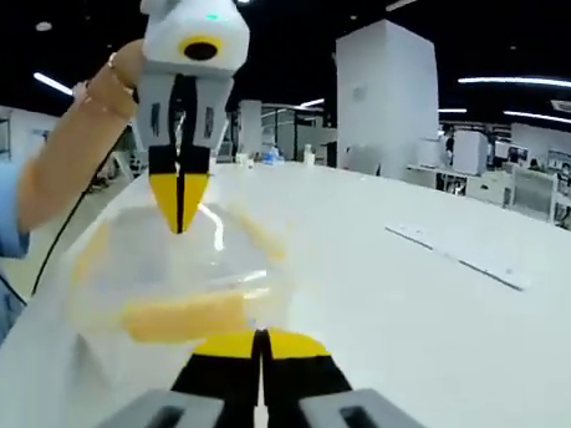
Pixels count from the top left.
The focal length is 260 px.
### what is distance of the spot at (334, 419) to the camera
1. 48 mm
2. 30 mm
1. 48 mm

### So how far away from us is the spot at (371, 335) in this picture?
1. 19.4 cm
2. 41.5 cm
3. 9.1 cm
1. 19.4 cm

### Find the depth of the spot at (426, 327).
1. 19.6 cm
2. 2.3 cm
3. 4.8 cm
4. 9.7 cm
1. 19.6 cm

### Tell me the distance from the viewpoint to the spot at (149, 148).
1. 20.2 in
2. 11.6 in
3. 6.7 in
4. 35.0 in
3. 6.7 in

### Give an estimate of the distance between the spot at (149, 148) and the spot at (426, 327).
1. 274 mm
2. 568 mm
1. 274 mm

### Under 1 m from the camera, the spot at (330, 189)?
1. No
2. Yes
2. Yes

